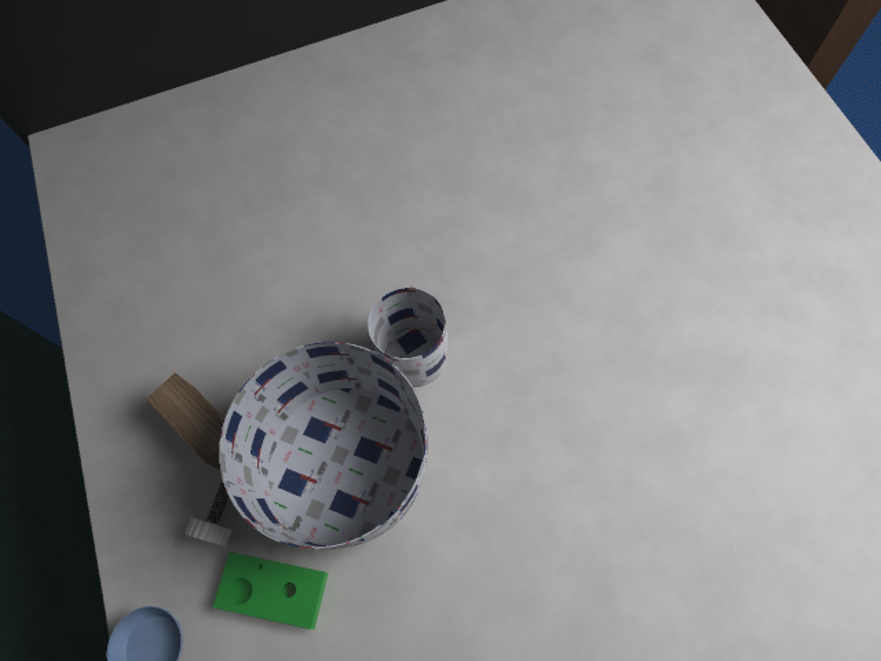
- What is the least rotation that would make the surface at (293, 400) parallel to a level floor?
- 81°.
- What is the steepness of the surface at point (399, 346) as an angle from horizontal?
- 1°.
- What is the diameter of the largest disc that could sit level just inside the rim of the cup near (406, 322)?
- 0.08 meters.
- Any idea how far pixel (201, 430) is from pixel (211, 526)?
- 0.11 meters.
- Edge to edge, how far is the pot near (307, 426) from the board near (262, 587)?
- 0.03 meters.
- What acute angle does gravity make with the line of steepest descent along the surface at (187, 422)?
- 90°.
